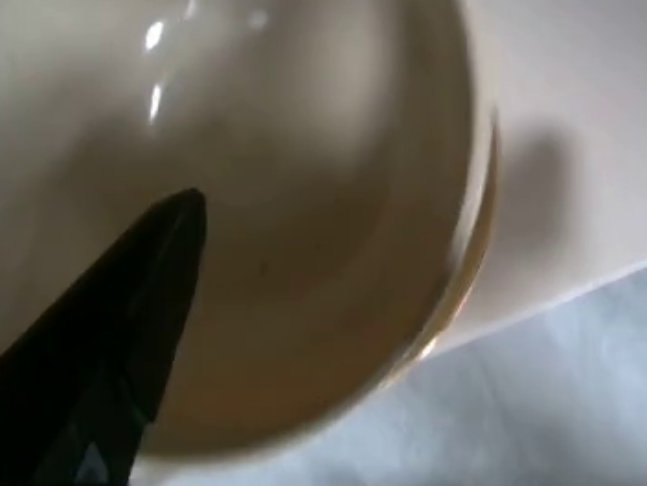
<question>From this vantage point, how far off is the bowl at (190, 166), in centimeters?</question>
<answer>~18.8 cm</answer>
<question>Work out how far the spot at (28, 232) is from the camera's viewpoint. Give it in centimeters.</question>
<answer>~18.3 cm</answer>
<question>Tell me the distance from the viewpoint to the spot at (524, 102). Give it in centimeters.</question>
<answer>~18.9 cm</answer>
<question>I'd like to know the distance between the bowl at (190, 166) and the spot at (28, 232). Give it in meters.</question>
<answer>~0.049 m</answer>
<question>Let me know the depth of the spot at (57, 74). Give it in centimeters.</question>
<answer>~17.9 cm</answer>
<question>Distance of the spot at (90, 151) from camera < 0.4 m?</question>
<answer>Yes</answer>
